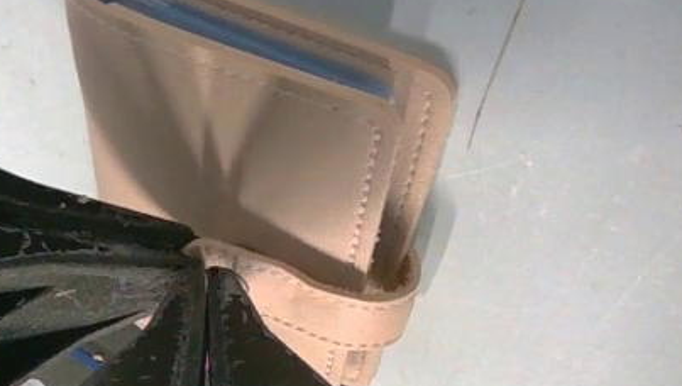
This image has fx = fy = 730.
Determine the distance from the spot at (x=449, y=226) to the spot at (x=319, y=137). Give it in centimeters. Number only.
3
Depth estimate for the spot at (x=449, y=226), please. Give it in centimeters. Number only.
15
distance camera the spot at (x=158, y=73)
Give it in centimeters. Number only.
13
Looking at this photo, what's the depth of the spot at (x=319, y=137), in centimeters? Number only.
13
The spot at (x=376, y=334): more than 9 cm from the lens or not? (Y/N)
Y
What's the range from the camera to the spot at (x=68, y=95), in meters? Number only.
0.18
